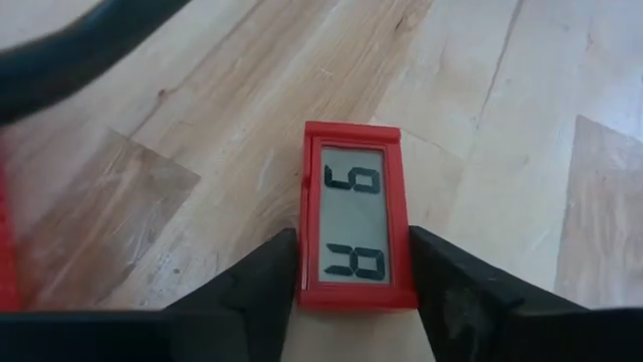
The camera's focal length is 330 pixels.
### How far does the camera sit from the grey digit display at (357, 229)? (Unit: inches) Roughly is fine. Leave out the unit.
4

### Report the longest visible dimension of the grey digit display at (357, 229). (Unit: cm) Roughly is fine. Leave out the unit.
4

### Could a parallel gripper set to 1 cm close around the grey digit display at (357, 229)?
no

